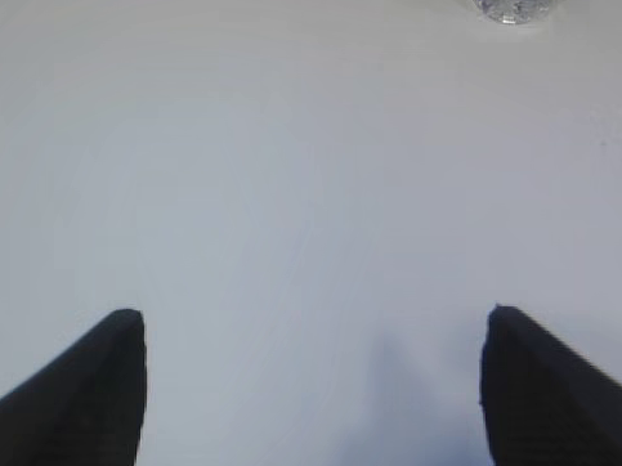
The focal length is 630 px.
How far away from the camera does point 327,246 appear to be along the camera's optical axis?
0.375 metres

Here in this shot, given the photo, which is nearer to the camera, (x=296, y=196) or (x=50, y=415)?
(x=50, y=415)

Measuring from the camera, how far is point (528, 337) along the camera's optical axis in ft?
0.344

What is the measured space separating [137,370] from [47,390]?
0.027m

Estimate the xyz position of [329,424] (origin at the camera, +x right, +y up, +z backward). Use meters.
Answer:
(0.009, -0.096, -0.327)

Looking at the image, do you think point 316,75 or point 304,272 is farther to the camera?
point 316,75

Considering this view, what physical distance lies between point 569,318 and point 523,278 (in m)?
0.032

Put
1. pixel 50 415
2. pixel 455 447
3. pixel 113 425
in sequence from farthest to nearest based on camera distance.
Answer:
pixel 455 447 → pixel 113 425 → pixel 50 415

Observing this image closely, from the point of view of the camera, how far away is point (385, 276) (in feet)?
1.204

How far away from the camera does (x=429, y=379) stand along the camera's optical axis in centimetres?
33.9

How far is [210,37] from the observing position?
45.2 cm

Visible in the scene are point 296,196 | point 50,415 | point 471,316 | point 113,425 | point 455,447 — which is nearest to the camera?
point 50,415

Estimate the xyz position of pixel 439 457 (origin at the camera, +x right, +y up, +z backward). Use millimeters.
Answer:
(63, -109, -322)

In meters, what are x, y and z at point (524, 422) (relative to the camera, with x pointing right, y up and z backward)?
(0.033, -0.029, -0.101)

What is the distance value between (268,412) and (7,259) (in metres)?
0.174

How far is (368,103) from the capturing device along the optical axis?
1.404 ft

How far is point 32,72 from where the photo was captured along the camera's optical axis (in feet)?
1.414

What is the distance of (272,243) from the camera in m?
0.375

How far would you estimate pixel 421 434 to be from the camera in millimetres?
326

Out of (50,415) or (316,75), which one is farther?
(316,75)

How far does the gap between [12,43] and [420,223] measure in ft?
1.028

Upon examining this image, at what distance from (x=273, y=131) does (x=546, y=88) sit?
19.3cm

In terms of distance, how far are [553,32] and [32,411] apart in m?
0.469
